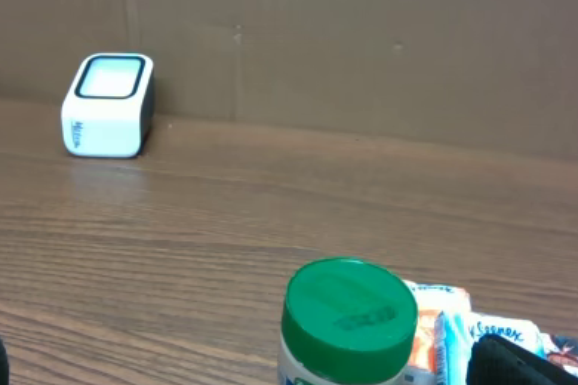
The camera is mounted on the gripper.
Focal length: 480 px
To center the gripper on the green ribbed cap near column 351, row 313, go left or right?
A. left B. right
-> B.
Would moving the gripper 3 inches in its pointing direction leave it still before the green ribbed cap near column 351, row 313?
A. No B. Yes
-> B.
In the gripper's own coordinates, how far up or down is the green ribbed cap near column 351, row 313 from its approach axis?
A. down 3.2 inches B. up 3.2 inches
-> A.
